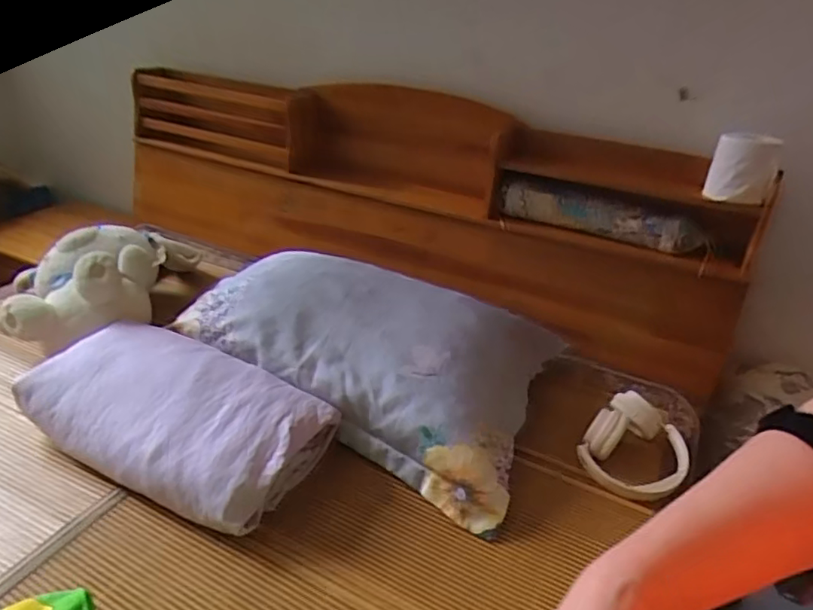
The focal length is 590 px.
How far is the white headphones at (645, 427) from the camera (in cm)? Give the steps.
Endpoints: (592, 420), (681, 483)
Real span ≈ 18.1 cm
Span in the image = √((681 − 592)² + (483 − 420)²) = 109 px
Depth = focal length × real span ÷ span in the image = 590 × 18.1 ÷ 109 = 98.0 cm
